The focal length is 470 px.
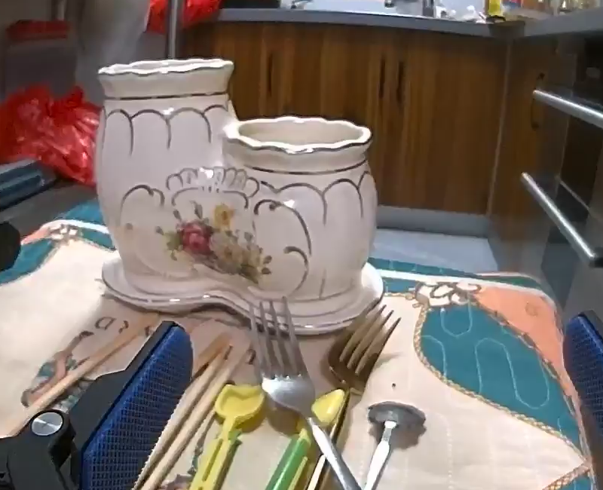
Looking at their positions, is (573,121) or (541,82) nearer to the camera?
(573,121)

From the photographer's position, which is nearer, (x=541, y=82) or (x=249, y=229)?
(x=249, y=229)

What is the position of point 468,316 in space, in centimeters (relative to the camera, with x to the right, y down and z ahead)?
(10.8, 4.9, 29.0)

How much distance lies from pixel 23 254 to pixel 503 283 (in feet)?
1.281

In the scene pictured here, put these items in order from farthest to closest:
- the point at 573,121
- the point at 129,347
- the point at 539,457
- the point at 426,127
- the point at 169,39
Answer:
the point at 426,127, the point at 169,39, the point at 573,121, the point at 129,347, the point at 539,457

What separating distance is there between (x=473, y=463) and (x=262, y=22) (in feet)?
5.290

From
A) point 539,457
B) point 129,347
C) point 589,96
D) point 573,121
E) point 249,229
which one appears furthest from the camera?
point 573,121

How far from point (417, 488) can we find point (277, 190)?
0.152 metres

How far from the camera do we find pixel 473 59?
140.4 centimetres

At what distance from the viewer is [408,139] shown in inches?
61.87

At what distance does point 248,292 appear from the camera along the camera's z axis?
263 mm

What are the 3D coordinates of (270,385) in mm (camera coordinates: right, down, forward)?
(-16, 66, 213)

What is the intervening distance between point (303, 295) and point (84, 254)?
8.13 inches

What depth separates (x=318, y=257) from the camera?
23.6 centimetres

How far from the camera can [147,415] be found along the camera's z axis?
9.2cm

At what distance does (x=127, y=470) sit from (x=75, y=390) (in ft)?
0.545

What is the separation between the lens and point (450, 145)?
1546mm

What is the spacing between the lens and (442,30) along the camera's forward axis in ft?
4.524

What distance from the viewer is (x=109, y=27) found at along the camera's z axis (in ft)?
3.213

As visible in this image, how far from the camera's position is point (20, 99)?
0.655 meters

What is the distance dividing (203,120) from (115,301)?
0.465 ft

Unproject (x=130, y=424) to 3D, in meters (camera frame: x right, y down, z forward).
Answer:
(-0.035, 0.036, 0.085)

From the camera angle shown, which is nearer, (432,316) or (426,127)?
(432,316)
